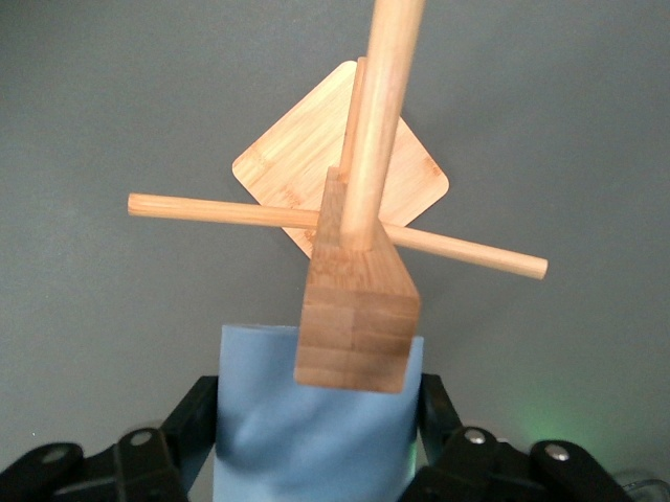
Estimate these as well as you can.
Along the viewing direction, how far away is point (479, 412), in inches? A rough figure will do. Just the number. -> 20
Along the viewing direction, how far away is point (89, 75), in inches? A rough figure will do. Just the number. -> 15
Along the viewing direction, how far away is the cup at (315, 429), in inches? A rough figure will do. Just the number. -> 5
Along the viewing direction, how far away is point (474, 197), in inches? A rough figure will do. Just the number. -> 17
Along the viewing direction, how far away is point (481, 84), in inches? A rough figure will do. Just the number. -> 15
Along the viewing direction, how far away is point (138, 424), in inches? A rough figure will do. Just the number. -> 19
